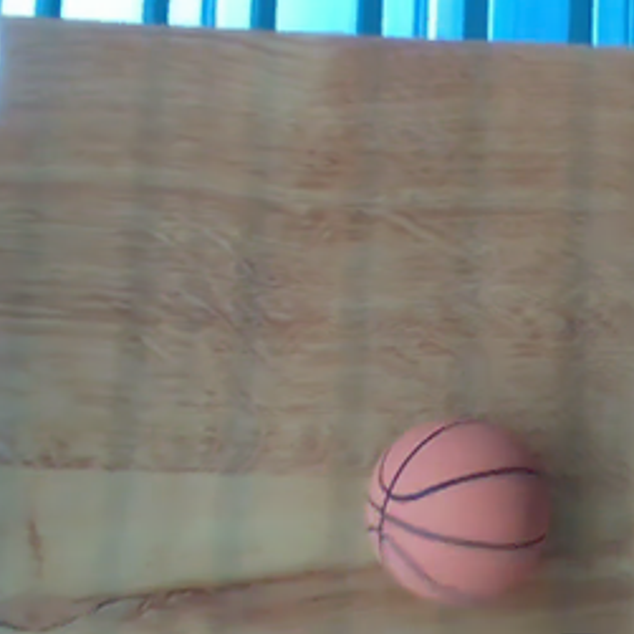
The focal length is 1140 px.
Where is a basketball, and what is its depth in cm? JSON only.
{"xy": [455, 514], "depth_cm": 34.8}
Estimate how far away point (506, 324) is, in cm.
41.4
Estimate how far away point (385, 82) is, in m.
0.43
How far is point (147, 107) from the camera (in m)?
0.42
